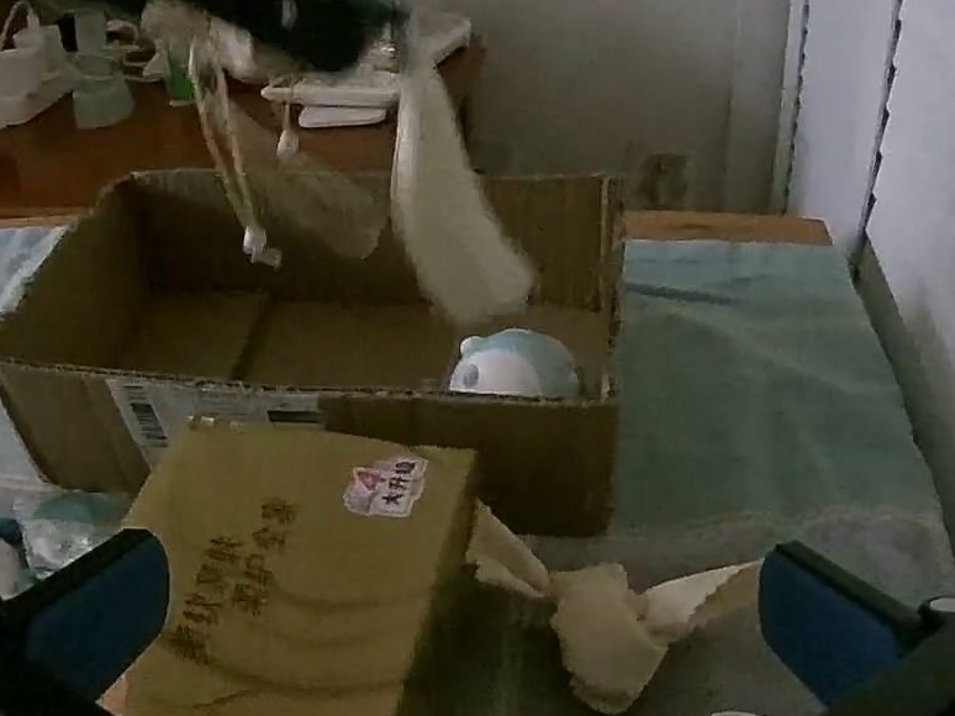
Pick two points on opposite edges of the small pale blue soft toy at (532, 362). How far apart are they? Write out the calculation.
Actual size ≈ 3.9 cm
Edges: (459, 358), (576, 365)
Size in pixels = √((576 − 459)² + (365 − 358)²) = 117 px
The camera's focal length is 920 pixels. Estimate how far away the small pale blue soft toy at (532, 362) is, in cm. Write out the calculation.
Distance from the camera = focal length × actual size ÷ size in pixels = 920 × 3.9 ÷ 117 = 30.7 cm
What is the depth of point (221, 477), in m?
0.253
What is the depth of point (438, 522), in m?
0.239
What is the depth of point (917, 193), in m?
0.399
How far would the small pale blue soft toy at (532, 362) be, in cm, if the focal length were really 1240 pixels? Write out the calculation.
Distance from the camera = focal length × actual size ÷ size in pixels = 1240 × 3.9 ÷ 117 = 41.3 cm
